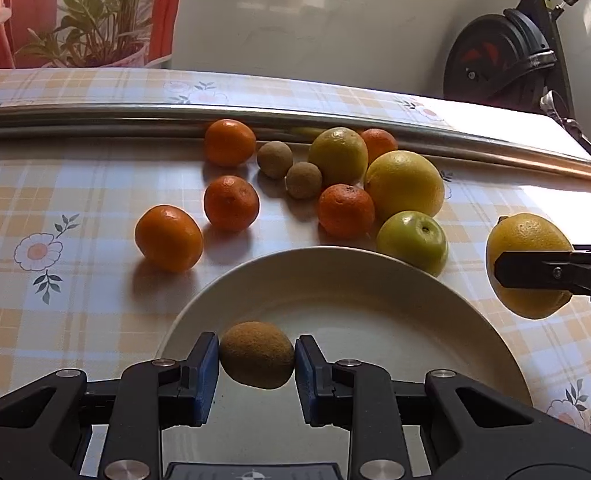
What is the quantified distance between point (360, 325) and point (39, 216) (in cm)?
21.3

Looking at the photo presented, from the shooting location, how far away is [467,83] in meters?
1.325

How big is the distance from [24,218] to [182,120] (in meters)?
0.143

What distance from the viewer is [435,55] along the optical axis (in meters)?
1.503

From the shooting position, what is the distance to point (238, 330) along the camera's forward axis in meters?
0.151

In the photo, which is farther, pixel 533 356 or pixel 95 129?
pixel 95 129

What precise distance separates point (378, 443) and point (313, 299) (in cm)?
17.0

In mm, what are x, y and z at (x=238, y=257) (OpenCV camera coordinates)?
(-35, 11, 265)

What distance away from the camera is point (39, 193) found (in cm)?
26.0

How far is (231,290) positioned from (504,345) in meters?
0.160

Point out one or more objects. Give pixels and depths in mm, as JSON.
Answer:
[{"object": "cream plate", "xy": [378, 308], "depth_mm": 251}, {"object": "big yellow citrus", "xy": [404, 183], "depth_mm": 291}, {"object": "long metal pole", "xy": [59, 120], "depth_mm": 292}, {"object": "brown kiwi", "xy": [256, 353], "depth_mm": 145}, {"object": "green apple", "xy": [412, 241], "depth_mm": 256}]

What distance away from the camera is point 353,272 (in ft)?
0.818

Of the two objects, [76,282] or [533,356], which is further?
[533,356]

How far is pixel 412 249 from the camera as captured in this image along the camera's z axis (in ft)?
0.838

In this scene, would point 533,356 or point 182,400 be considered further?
point 533,356

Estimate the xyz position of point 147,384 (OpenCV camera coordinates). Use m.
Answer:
(-0.033, 0.033, 0.090)

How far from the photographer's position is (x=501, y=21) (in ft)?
3.754

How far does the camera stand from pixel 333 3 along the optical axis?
1.302 meters
